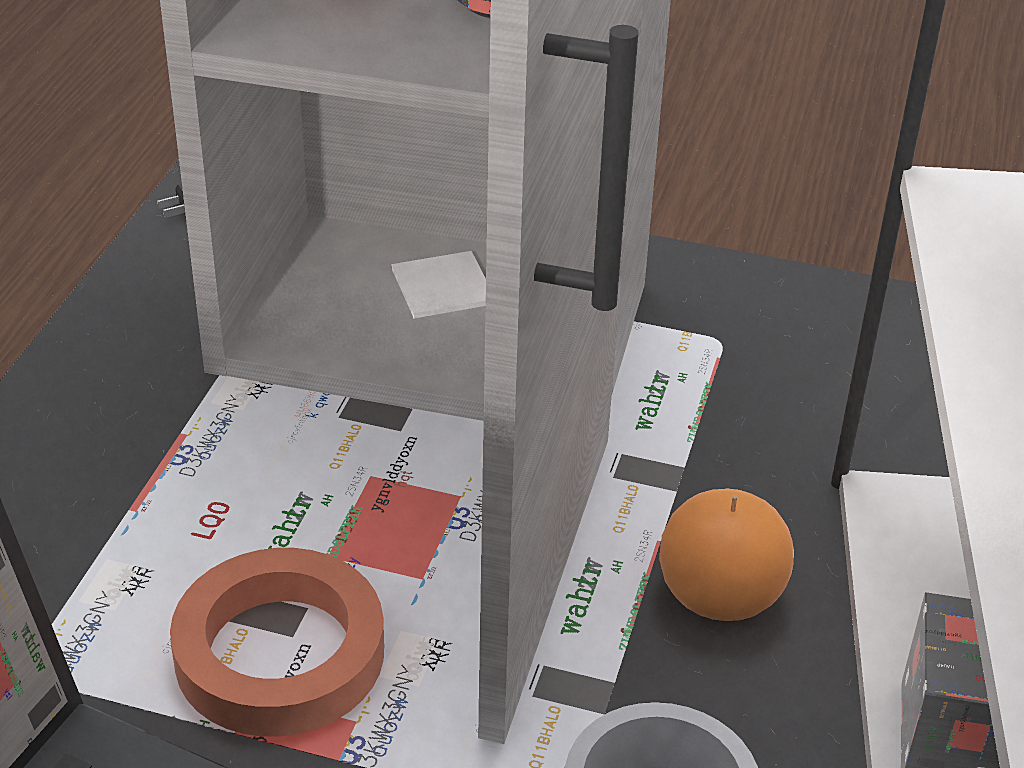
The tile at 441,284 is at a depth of 1157mm.
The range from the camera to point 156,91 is 2632mm.
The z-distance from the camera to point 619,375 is 1119mm.
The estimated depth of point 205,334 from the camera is 1090mm.
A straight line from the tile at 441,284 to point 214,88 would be 226mm long.
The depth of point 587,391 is 938mm.
